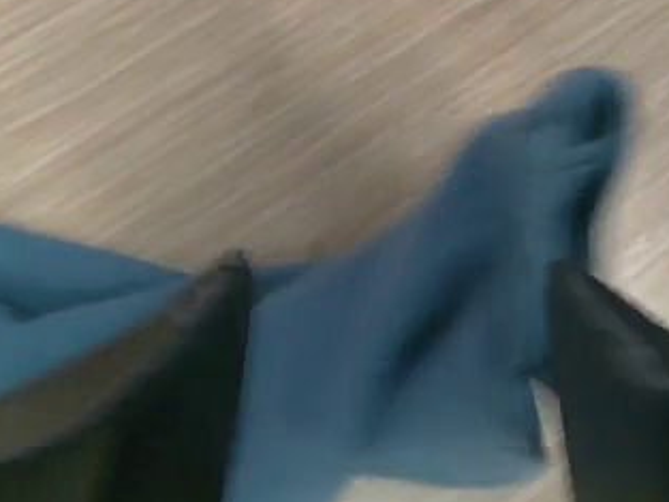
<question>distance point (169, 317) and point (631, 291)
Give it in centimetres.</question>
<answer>About 26.1 cm apart.</answer>
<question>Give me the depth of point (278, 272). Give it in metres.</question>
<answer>Roughly 0.326 m.</answer>
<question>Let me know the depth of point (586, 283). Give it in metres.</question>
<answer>It's 0.130 m away.</answer>
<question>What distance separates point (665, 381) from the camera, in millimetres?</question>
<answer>It's 89 mm away.</answer>
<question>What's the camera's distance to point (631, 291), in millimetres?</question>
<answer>I'd say 337 mm.</answer>
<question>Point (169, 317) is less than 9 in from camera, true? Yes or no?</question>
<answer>Yes.</answer>
